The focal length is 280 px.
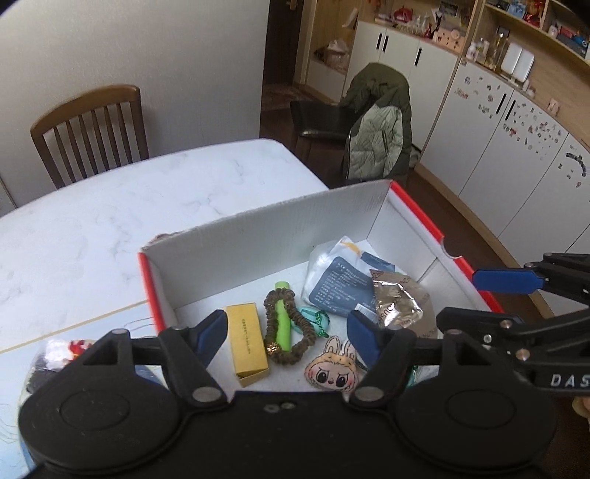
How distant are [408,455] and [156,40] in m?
1.169

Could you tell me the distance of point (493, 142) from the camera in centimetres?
121.4

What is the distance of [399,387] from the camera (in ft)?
0.198

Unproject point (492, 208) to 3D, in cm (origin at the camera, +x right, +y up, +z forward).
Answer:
(128.4, 27.2, 139.0)

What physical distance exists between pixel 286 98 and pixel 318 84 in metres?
0.376

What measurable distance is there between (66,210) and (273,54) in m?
2.752

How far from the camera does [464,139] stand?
1.394 m

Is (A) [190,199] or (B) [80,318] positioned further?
(A) [190,199]

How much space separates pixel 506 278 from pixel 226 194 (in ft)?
1.232

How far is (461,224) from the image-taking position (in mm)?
1548

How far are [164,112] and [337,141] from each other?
2.615ft

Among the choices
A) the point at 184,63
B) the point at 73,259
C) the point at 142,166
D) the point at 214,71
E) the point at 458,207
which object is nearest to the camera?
the point at 73,259

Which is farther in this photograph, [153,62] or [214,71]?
[214,71]

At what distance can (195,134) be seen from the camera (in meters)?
1.115

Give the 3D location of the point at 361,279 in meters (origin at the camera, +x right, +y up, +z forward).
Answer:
(0.074, -0.030, 0.280)

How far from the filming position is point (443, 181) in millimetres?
1671

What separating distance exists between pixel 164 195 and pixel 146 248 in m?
0.224

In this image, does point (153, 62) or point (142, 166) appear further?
point (153, 62)

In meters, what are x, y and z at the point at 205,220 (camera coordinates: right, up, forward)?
(-0.118, 0.043, 0.371)

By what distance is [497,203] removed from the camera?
1340mm

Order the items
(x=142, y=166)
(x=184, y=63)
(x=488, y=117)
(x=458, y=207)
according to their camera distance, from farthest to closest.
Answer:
(x=458, y=207), (x=488, y=117), (x=184, y=63), (x=142, y=166)

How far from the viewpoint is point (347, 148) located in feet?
3.889

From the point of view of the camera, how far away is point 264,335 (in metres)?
0.282
